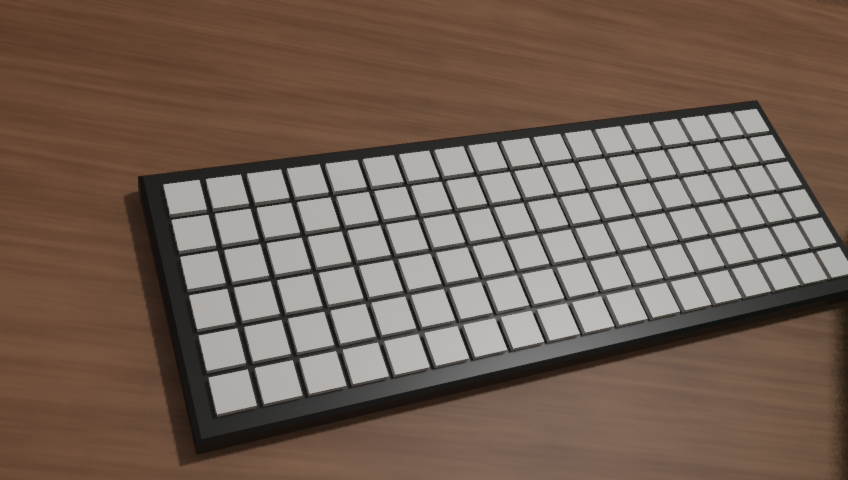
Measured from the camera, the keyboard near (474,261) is 435 mm away.
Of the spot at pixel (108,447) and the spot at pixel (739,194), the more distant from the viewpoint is the spot at pixel (739,194).
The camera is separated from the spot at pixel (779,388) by 458 mm.
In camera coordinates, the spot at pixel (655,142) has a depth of 501 mm.
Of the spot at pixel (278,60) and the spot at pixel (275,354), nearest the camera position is the spot at pixel (275,354).
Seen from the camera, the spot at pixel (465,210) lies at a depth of 449 mm.
